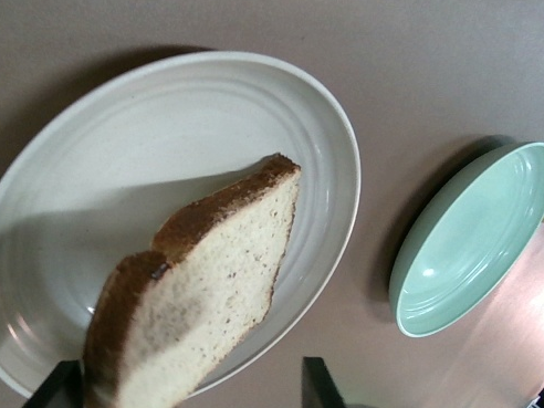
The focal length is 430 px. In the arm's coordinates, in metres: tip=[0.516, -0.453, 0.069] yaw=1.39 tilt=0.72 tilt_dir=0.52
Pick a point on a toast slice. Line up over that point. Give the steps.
Toast slice: at (197, 295)
Spot straight below the gripper: (180, 350)
Gap right in the image ≈ 0.011 m
Gap up in the image ≈ 0.021 m
Image right, in the arm's axes = (cos(yaw), sin(yaw)) = (cos(1.39), sin(1.39)) = (0.180, 0.984)
Image up, in the arm's axes = (-sin(yaw), cos(yaw)) = (-0.984, 0.180)
Move = gap right × image right + gap up × image up = 0.011 × (0.180, 0.984) + 0.021 × (-0.984, 0.180) = (-0.019, 0.015) m
Goal = tip + move = (0.516, -0.453) + (-0.019, 0.015) = (0.497, -0.438) m
Distance to move = √((-0.019)² + 0.015²) = 0.024 m
Lined up before moving (within 0.02 m)? 0.024 ≥ 0.02, so no
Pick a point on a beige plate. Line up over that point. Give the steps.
Beige plate: at (142, 140)
Spot straight below the gripper: (180, 350)
Gap right in the image ≈ 0.014 m, after correcting for the viewing angle (in raw pixels, the point is left of the landing spot)
Gap up in the image ≈ 0.066 m
Image right, in the arm's axes = (cos(yaw), sin(yaw)) = (cos(1.39), sin(1.39)) = (0.180, 0.984)
Image up, in the arm's axes = (-sin(yaw), cos(yaw)) = (-0.984, 0.180)
Move = gap right × image right + gap up × image up = 0.014 × (0.180, 0.984) + 0.066 × (-0.984, 0.180) = (-0.062, 0.026) m
Goal = tip + move = (0.516, -0.453) + (-0.062, 0.026) = (0.454, -0.427) m
Distance to move = √((-0.062)² + 0.026²) = 0.067 m
Lined up before moving (within 0.02 m)? 0.067 ≥ 0.02, so no
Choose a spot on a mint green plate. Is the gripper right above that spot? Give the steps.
Mint green plate: at (478, 238)
Spot straight below the gripper: (180, 350)
Gap right in the image ≈ 0.333 m
Gap up in the image ≈ -0.117 m, after correcting for the viewing angle (in raw pixels, the point is above the landing spot)
Image right, in the arm's axes = (cos(yaw), sin(yaw)) = (cos(1.39), sin(1.39)) = (0.180, 0.984)
Image up, in the arm's axes = (-sin(yaw), cos(yaw)) = (-0.984, 0.180)
Move = gap right × image right + gap up × image up = 0.333 × (0.180, 0.984) + (-0.117) × (-0.984, 0.180) = (0.175, 0.307) m
Goal = tip + move = (0.516, -0.453) + (0.175, 0.307) = (0.691, -0.146) m
Distance to move = √(0.175² + 0.307²) = 0.353 m
Lined up (within 0.02 m)? 0.353 ≥ 0.02, so no
